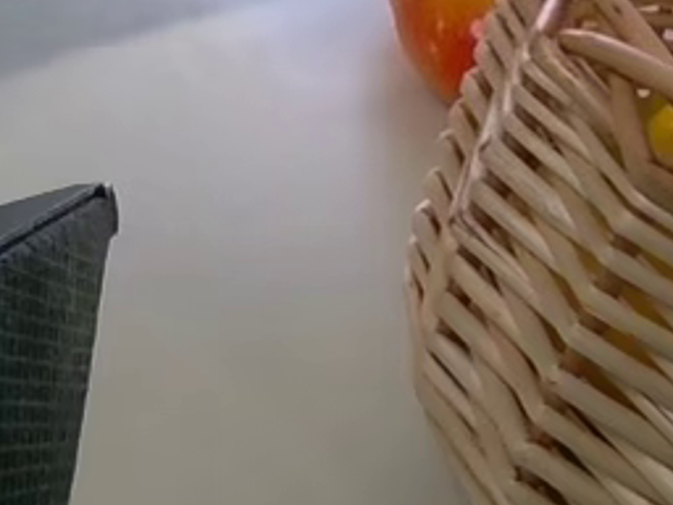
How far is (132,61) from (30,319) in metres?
0.276

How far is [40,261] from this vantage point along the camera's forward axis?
0.084m

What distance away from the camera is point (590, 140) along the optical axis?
163 millimetres

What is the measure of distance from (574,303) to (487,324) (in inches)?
1.20

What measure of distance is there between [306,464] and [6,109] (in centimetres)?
15.9

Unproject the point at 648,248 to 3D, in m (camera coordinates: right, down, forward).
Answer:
(0.046, -0.001, 0.152)

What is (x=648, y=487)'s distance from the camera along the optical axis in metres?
0.172

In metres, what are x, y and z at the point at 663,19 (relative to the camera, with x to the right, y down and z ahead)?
(0.088, -0.063, 0.272)

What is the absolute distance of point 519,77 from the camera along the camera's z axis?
0.180 meters

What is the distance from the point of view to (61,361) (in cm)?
8.6

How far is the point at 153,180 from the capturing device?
11.66 inches

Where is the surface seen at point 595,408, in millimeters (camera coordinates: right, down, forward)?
(43, 26, 173)

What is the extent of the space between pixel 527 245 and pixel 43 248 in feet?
0.370

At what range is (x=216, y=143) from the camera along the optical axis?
0.312 meters

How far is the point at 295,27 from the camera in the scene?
0.371 meters

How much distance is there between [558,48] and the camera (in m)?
0.167
